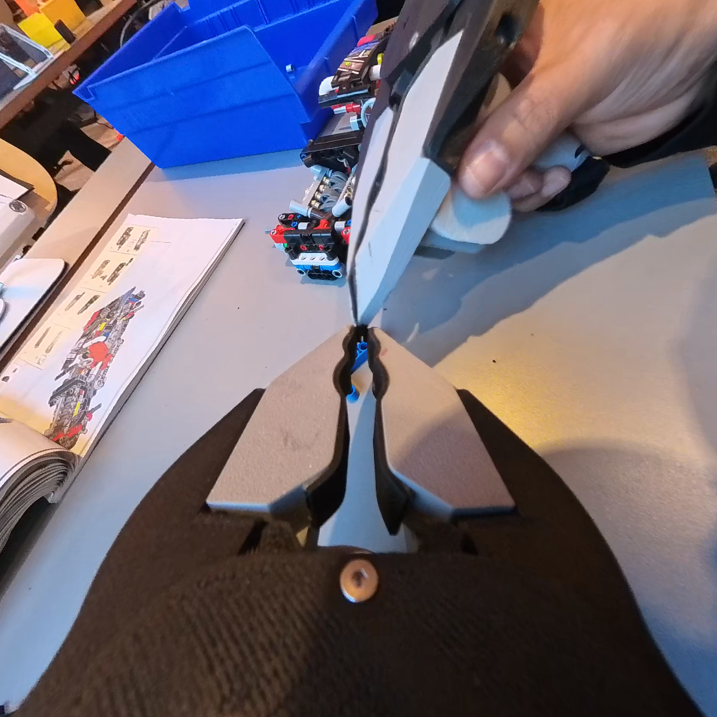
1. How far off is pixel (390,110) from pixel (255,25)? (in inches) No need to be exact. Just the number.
18
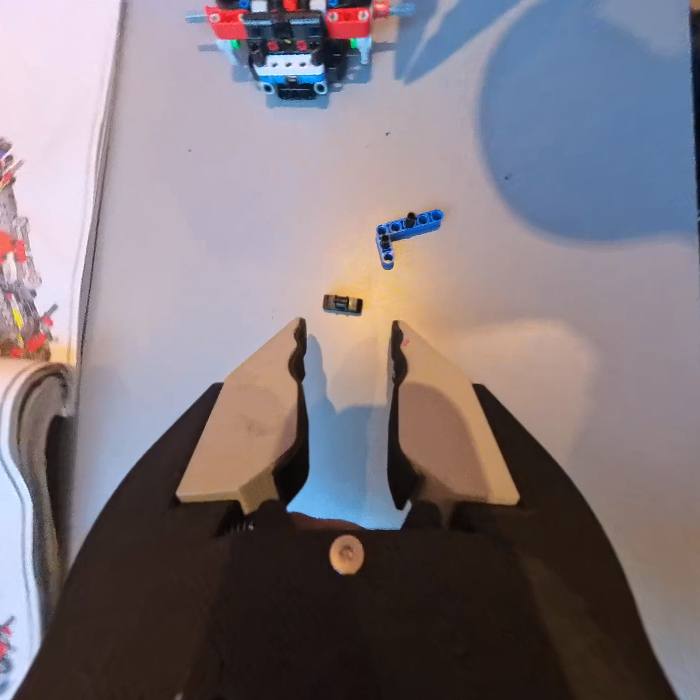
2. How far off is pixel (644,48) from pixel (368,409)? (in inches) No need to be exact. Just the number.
10
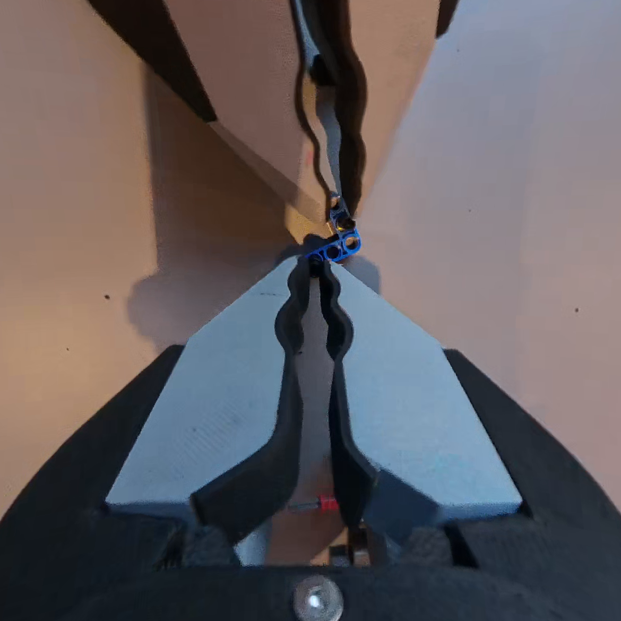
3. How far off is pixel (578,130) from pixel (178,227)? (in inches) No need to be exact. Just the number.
7
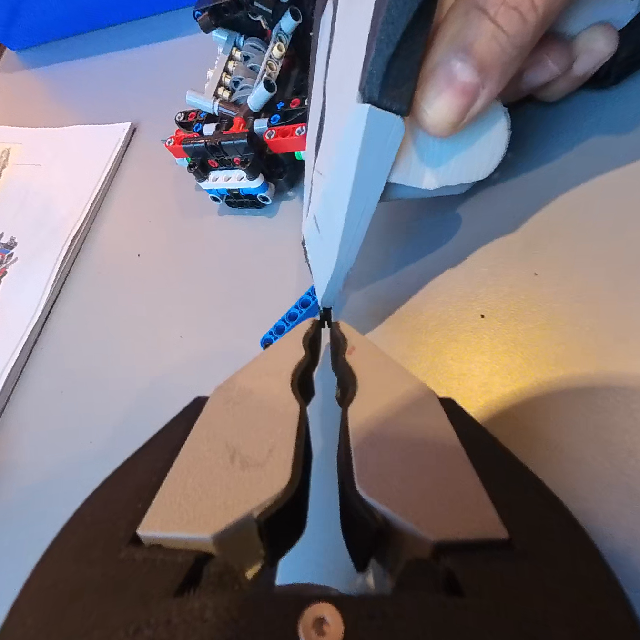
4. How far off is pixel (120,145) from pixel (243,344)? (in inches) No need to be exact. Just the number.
7
